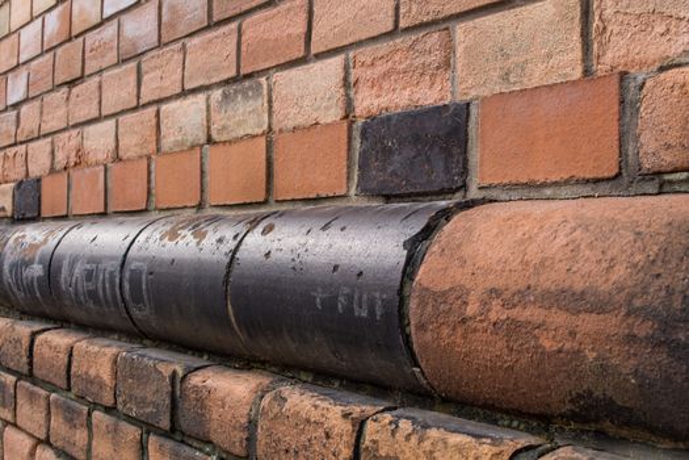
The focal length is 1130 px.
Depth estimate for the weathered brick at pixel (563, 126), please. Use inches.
32.4 inches.
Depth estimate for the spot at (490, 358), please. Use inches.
30.6 inches.
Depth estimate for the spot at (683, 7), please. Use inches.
30.0 inches.
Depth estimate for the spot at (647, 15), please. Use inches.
30.8 inches.
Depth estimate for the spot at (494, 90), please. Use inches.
34.8 inches.
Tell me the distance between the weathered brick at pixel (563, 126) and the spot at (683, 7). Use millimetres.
119 millimetres.
